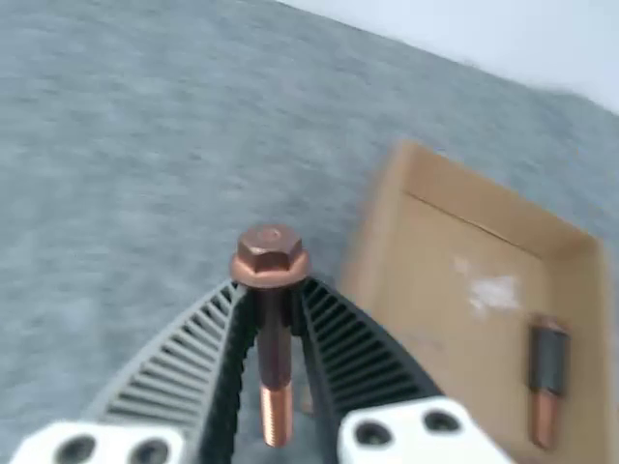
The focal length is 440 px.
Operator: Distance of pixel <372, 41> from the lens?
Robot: around 350 millimetres
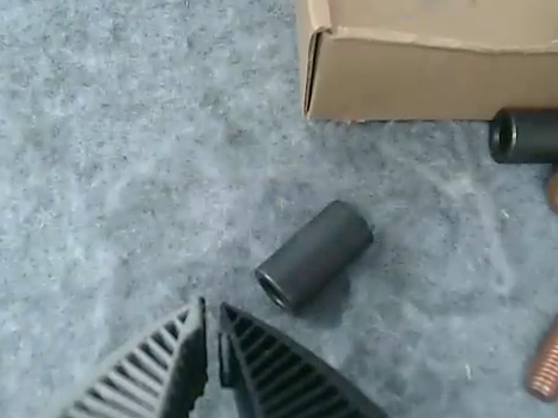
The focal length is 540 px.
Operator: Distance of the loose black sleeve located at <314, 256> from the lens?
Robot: around 153 millimetres
